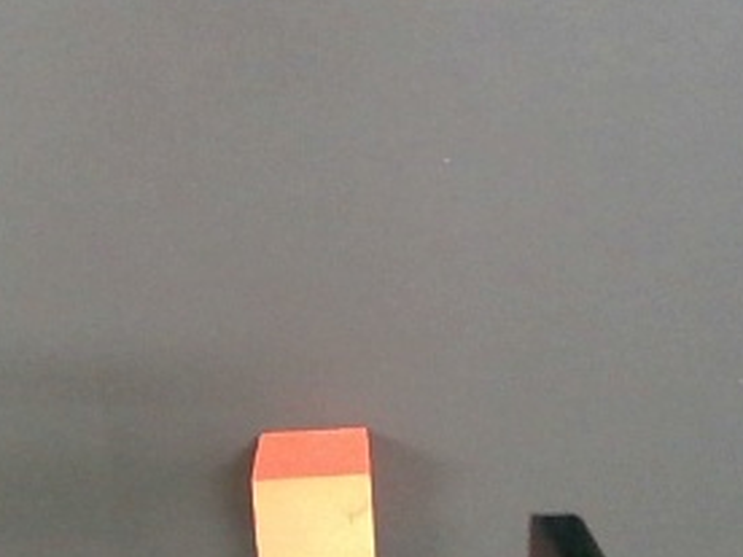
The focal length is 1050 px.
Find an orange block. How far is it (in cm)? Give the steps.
Pixel: (308, 474)
Edge pixels: (253, 513), (368, 507)
Apparent span = sqrt((368 - 253)**2 + (513 - 507)**2) = 115 px
Real span ~ 5.9 cm
Depth = focal length * real span / apparent span = 1050 * 5.9 / 115 = 53.9 cm
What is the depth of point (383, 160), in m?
0.560
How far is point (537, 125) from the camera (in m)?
0.552
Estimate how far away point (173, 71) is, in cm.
55.8
